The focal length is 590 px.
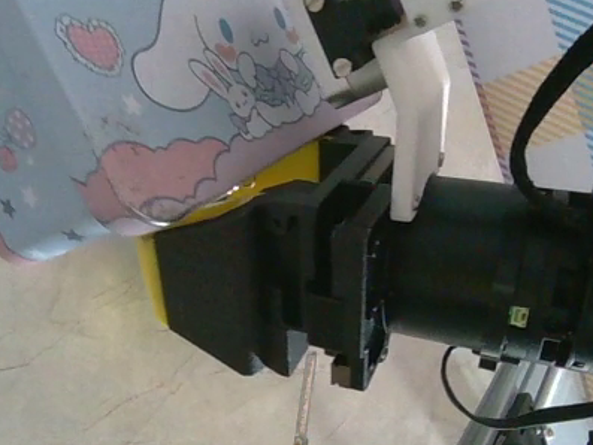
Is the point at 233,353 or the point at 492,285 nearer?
the point at 492,285

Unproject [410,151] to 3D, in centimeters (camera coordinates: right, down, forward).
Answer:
(3.2, -2.0, 16.8)

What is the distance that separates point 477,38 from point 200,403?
1.922 feet

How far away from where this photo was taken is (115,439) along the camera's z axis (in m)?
0.211

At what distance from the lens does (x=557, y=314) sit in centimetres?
16.7

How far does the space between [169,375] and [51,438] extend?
0.056 metres

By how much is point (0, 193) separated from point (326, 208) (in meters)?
0.099

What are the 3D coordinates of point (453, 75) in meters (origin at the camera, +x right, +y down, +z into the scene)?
(0.153, -0.143, 0.591)

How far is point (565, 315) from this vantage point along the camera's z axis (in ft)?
0.548

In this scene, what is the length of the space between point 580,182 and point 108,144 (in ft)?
2.123

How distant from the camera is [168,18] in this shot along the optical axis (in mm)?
176

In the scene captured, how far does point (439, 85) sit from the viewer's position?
0.163 m

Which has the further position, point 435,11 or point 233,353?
point 233,353

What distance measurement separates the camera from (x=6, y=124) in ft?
0.535

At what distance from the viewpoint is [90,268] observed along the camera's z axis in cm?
22.2

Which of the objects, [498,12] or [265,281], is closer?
[265,281]

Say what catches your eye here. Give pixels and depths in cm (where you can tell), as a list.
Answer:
- box (41, 64): 14.6 cm
- key (300, 415)

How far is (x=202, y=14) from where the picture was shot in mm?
188
